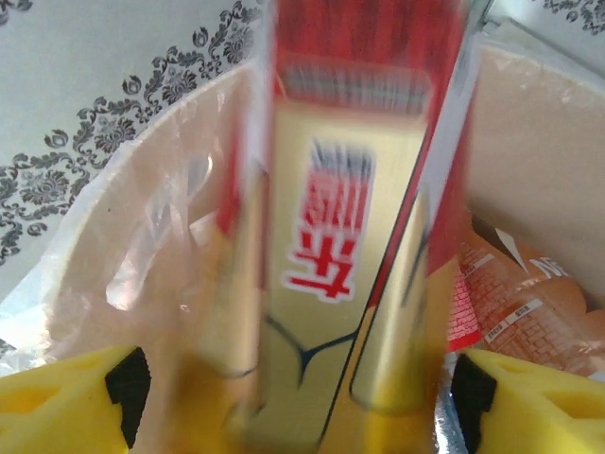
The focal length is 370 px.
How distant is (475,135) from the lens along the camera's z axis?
0.666ft

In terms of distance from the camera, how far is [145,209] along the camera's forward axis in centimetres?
17.1

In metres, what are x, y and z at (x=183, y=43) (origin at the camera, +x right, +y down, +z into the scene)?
(-0.078, -0.130, 0.257)

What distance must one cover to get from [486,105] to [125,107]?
228 millimetres

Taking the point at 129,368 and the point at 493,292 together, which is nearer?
the point at 129,368

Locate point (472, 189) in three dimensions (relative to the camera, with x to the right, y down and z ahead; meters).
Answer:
(0.110, -0.025, 0.232)

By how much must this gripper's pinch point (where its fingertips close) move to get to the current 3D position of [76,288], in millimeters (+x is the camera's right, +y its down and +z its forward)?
(-83, -13, 44)

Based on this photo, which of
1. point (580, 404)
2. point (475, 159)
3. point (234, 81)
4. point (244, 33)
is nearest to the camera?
point (580, 404)

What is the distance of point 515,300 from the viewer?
0.174 metres

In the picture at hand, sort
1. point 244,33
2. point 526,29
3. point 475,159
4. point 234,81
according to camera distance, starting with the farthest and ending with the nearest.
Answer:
point 526,29 > point 244,33 > point 475,159 > point 234,81

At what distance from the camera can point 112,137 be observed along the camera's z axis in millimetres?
269

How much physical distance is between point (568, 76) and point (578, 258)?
0.309 feet

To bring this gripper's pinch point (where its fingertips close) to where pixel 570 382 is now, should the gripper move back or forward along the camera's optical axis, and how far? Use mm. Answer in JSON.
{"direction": "back", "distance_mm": 22}

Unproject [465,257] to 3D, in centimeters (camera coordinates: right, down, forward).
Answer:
(9.0, 1.5, 19.7)

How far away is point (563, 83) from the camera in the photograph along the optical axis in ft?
0.513

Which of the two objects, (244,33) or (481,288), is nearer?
(481,288)

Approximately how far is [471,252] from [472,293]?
23 mm

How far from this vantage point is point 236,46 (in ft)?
0.970

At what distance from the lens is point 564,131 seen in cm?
17.0

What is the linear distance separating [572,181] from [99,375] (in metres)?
0.211

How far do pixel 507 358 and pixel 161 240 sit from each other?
0.505 ft

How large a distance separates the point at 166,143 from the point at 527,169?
184 millimetres

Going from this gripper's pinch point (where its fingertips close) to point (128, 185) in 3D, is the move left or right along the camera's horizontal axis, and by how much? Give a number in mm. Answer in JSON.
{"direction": "left", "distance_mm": 72}

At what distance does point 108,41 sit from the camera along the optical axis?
0.217m

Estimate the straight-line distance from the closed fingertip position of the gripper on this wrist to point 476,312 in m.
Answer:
0.126

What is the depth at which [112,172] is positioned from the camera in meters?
0.147

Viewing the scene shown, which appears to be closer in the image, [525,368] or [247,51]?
[525,368]
